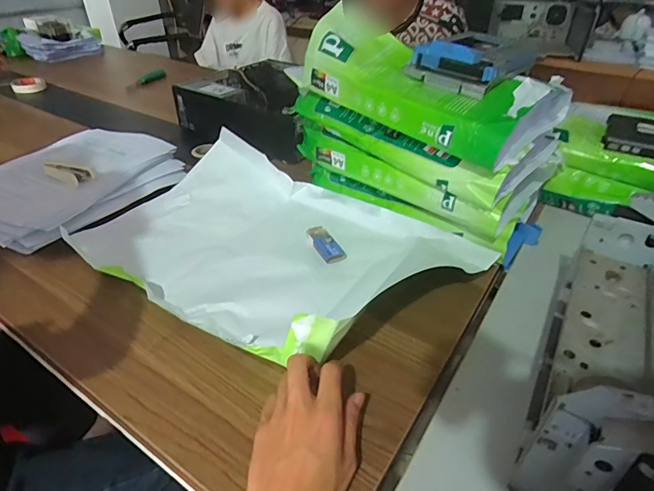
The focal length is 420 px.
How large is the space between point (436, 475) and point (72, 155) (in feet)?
2.458

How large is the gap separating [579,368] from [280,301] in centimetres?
33.7

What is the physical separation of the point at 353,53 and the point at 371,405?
47.1 centimetres

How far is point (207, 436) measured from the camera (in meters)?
0.401

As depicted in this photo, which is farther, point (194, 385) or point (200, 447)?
point (194, 385)

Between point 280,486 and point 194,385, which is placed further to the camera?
point 194,385

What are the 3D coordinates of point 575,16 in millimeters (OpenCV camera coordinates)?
(1032, -950, 1751)

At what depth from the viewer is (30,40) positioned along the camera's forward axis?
63.73 inches

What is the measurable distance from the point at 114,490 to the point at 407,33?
4.434ft

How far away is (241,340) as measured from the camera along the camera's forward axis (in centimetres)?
47.3

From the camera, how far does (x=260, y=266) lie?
597 millimetres

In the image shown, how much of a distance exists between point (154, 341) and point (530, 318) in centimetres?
46.5

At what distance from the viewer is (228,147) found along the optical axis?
74.9 cm

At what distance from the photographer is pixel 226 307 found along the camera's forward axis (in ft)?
1.731

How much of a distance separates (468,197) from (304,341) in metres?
0.307

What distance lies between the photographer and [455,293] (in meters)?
0.552

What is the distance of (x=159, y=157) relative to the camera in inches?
31.51

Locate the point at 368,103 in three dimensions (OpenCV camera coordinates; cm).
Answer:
(5.7, -19.9, 59.0)

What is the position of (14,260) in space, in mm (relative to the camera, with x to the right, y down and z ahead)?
(-458, 22, 616)

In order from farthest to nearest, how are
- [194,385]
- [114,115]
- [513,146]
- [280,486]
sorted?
[114,115] → [513,146] → [194,385] → [280,486]

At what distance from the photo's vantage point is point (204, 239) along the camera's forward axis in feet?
2.203

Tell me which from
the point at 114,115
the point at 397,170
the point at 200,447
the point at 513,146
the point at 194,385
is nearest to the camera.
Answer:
the point at 200,447
